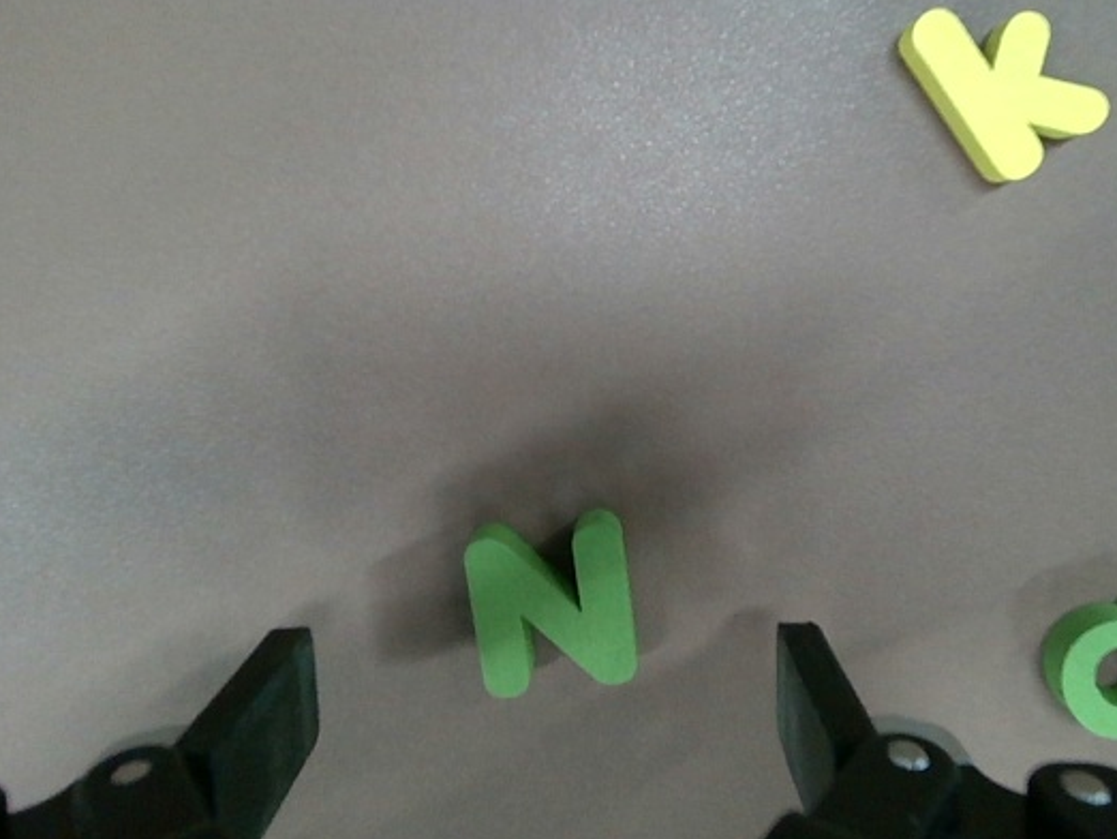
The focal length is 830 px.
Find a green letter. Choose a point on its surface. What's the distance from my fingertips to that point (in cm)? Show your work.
Where the fingertips would meet: pixel (546, 643), depth ≈ 16.4 cm
Green letter: pixel (518, 596), depth ≈ 15.3 cm
Ahead = object depth - fingertip depth = 15.3 - 16.4 = -1.1 cm
Right of the fingertips ≈ -0.4 cm
Down from the fingertips ≈ -1.3 cm
Total distance = sqrt(ahead^2 + right^2 + down^2) = sqrt((-1.1)^2 + (-0.4)^2 + (-1.3)^2) = 1.7 cm
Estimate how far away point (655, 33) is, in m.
0.148
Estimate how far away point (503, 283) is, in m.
0.153
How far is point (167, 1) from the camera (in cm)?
14.8
